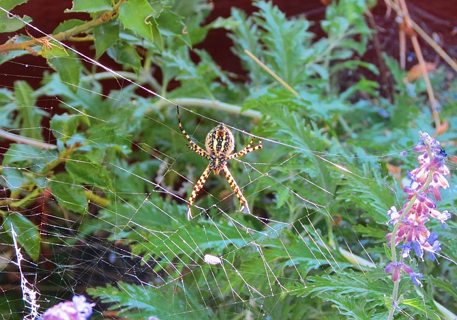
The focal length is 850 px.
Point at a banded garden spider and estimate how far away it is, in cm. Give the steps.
Location: (218, 159)
Edges: (213, 129), (241, 211)
Apparent span = √((241 − 213)² + (211 − 129)²) = 87 px
Physical span ≈ 3.7 cm
Distance from the camera = focal length × physical span ÷ apparent span = 850 × 3.7 ÷ 87 = 36.1 cm
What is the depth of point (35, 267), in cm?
37.3
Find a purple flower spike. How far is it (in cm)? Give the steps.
Location: (420, 209)
Edges: (398, 280), (435, 139)
Apparent span = √((435 − 398)² + (280 − 139)²) = 146 px
Physical span ≈ 5.1 cm
Distance from the camera = focal length × physical span ÷ apparent span = 850 × 5.1 ÷ 146 = 29.7 cm
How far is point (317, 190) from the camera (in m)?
0.373
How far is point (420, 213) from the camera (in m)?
0.298
